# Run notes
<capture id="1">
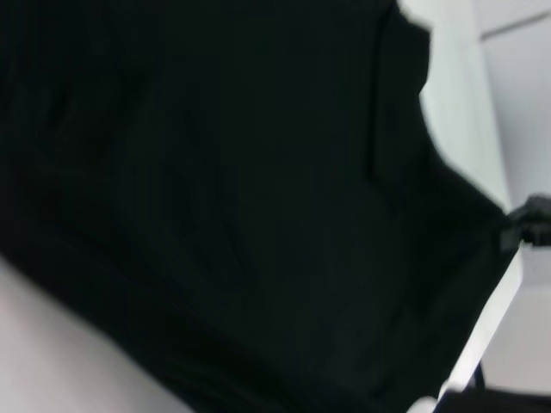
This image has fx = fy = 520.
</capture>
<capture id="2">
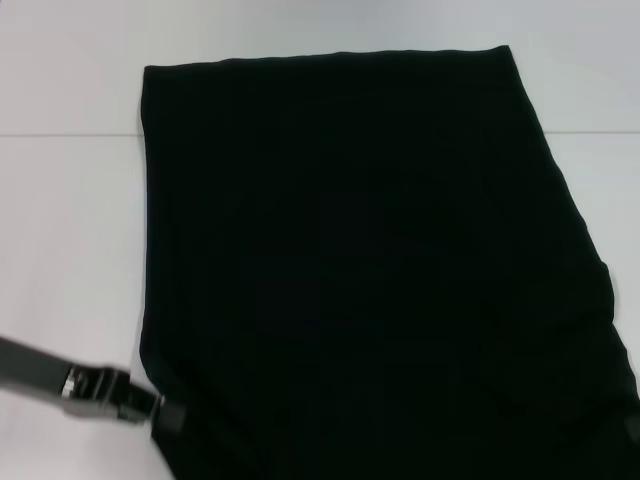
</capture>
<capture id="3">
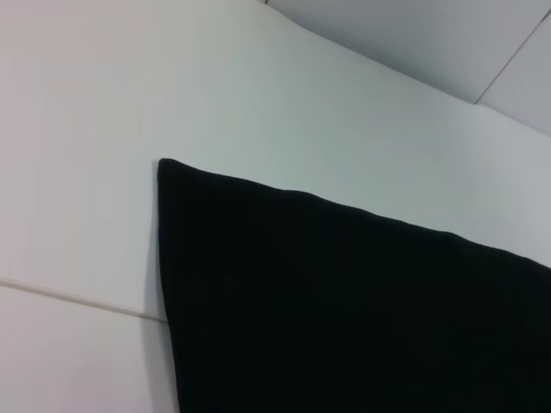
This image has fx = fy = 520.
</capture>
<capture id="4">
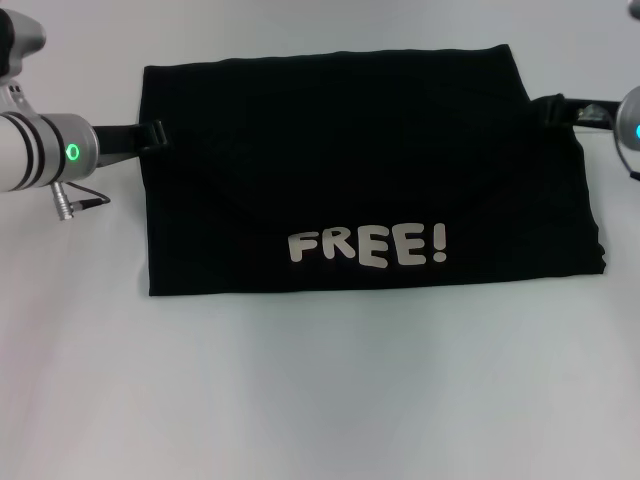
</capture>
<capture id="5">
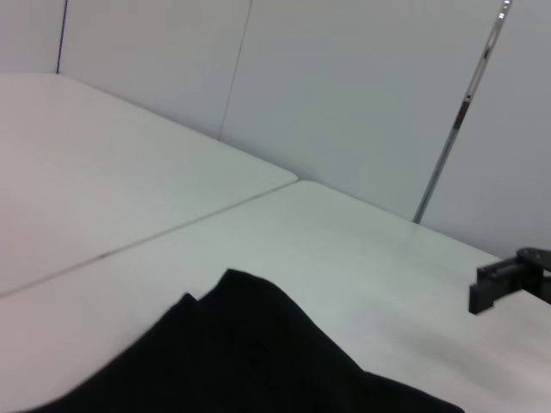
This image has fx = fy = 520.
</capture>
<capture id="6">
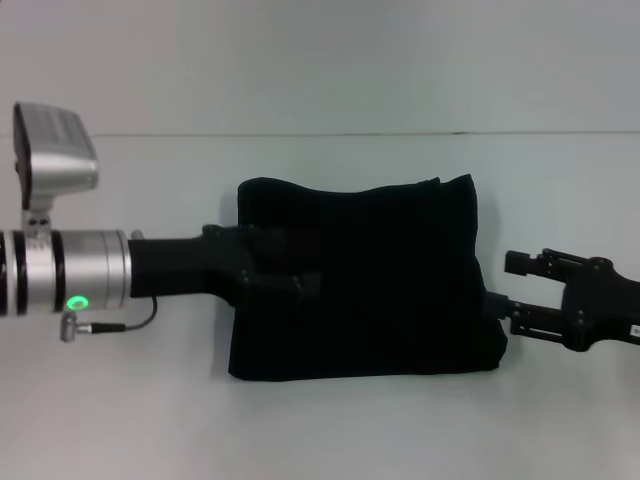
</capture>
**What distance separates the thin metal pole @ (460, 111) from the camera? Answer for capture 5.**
around 75.1 cm

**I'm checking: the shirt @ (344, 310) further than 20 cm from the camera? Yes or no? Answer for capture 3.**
yes

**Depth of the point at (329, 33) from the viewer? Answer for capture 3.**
around 76.1 cm

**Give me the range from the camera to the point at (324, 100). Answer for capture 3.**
around 60.6 cm

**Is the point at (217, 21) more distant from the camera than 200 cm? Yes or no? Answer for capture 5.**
no

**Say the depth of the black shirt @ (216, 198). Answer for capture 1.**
around 28.0 cm

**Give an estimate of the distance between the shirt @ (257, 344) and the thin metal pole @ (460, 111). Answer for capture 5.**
around 50.6 cm

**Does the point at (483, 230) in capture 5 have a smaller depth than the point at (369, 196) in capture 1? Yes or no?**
no

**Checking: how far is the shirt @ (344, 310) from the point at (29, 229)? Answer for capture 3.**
around 20.6 cm

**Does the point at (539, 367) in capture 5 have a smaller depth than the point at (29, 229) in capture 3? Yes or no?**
no

